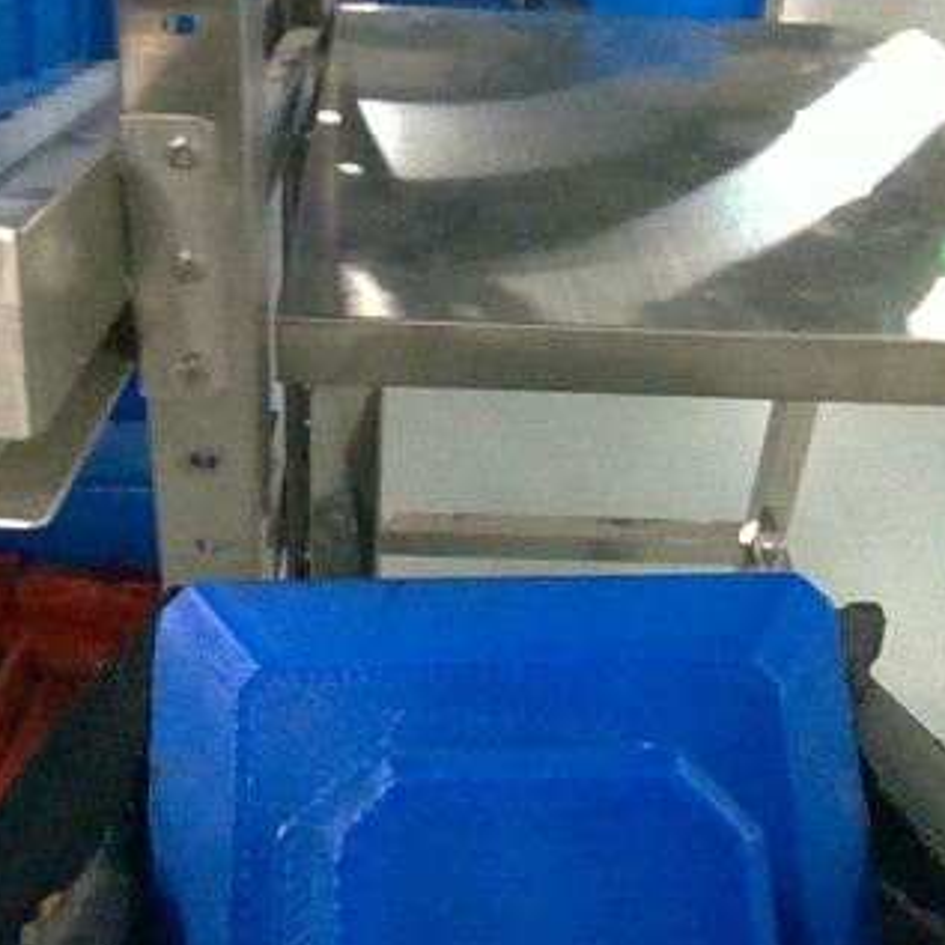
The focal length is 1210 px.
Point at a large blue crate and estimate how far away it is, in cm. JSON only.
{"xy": [368, 743], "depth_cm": 6.7}
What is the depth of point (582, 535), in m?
1.42
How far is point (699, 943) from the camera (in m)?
0.06
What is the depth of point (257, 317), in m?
0.53
